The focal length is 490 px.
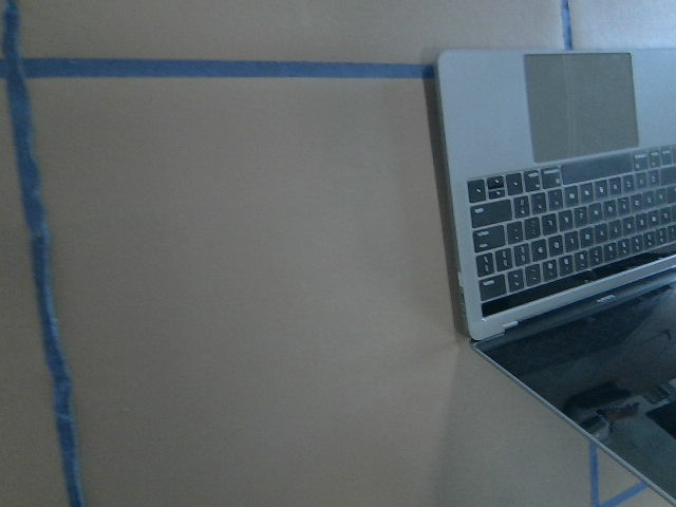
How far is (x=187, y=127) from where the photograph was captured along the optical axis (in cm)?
27.7

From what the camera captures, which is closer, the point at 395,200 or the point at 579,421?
the point at 579,421

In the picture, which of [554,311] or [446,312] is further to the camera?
[554,311]

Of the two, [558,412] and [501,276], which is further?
[501,276]

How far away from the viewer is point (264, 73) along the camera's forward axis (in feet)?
0.97

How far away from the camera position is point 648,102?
1.471 feet

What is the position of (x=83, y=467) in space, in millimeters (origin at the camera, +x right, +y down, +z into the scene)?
(-134, 111, 259)

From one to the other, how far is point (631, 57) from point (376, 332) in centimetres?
34.2

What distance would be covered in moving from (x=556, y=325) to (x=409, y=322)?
130 mm

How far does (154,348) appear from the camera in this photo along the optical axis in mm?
273

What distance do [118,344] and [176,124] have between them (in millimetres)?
125

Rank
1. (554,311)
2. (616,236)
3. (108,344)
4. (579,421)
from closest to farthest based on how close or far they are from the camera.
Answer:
(108,344) → (579,421) → (554,311) → (616,236)

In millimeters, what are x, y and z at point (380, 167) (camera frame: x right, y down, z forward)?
(29, -60, 333)

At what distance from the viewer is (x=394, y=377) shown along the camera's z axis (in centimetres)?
34.4

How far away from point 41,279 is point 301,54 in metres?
0.20

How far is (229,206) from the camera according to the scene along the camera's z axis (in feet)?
0.95

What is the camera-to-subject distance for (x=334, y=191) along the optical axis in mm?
318

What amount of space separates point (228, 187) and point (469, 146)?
17.7 centimetres

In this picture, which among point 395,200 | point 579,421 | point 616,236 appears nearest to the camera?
point 579,421

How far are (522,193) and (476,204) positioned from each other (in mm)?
47

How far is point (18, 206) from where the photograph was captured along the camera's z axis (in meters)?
0.24

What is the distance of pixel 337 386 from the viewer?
32.4 centimetres

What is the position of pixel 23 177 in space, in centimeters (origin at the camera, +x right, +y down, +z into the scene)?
(-15.6, -3.9, 24.3)
